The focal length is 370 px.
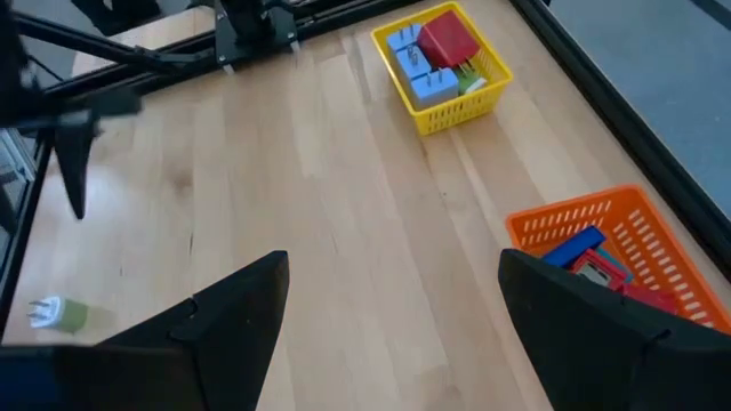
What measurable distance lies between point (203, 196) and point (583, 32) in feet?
5.743

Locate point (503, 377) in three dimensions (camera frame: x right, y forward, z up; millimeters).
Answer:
(115, 304, -144)

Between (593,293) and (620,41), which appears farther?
(620,41)

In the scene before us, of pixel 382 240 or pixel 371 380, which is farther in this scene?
pixel 382 240

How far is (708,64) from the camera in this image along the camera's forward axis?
138.4 centimetres

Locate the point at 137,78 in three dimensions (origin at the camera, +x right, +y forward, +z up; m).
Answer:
(-0.353, 0.571, 0.195)

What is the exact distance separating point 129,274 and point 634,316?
0.485 meters

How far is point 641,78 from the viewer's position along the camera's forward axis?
4.625 ft

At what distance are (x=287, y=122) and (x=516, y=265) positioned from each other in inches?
17.15

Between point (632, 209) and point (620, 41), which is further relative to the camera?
point (620, 41)

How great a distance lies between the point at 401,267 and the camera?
14.41 inches

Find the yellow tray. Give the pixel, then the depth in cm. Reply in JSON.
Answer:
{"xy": [443, 57], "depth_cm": 40.3}

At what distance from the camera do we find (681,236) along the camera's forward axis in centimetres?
32.7

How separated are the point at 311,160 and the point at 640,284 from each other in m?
0.352

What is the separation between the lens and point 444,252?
364 mm

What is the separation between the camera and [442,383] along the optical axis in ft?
1.021

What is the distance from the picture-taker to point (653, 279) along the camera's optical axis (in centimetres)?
29.6

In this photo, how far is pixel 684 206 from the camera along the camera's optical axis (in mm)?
330
